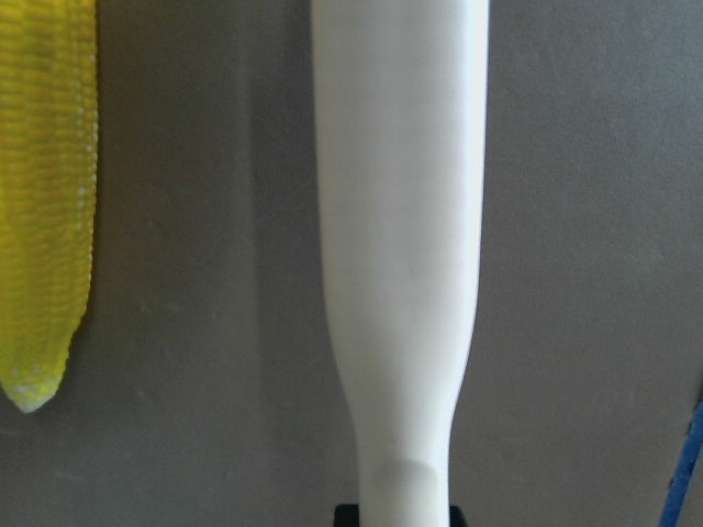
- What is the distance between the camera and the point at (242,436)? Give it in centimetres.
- 23.7 cm.
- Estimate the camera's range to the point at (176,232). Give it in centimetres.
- 20.7 cm.
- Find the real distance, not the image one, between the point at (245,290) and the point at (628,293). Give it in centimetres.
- 17.2 cm.
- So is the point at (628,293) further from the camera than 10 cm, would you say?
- Yes.
